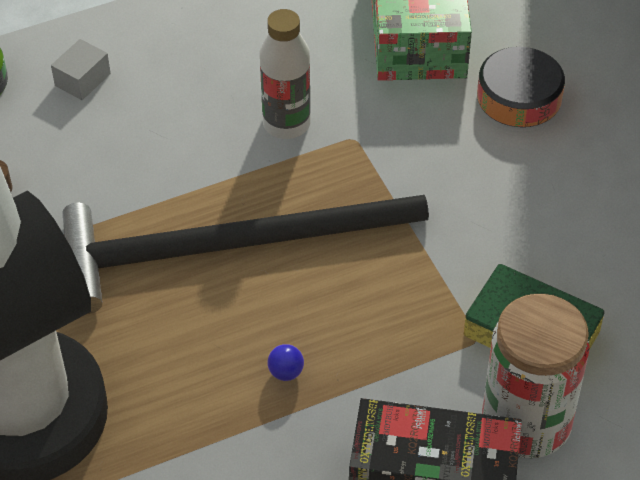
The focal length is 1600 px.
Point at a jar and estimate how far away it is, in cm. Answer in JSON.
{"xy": [537, 370], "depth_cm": 124.6}
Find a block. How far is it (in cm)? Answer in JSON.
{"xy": [80, 69], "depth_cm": 159.4}
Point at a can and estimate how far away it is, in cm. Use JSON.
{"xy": [520, 86], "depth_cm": 157.0}
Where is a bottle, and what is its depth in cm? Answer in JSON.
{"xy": [285, 77], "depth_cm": 150.7}
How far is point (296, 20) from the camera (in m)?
1.48
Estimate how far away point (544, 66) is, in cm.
158.7
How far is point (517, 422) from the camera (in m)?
1.28
